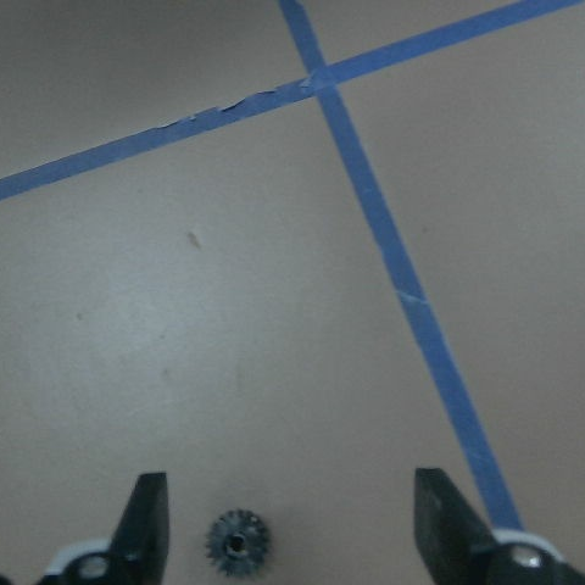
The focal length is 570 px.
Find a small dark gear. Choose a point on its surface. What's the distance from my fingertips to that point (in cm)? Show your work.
Where the fingertips would meet: pixel (289, 496), depth ≈ 16.0 cm
Small dark gear: pixel (238, 539), depth ≈ 20.3 cm
Forward = object depth − fingertip depth = 20.3 − 16.0 = 4.3 cm
Right of the fingertips ≈ -1.5 cm
Down from the fingertips ≈ 3.1 cm
Distance = √(forward² + right² + down²) = √(4.3² + (-1.5)² + 3.1²) = 5.5 cm
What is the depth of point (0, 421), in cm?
22.3
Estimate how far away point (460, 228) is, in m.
0.227
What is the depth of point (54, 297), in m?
0.234
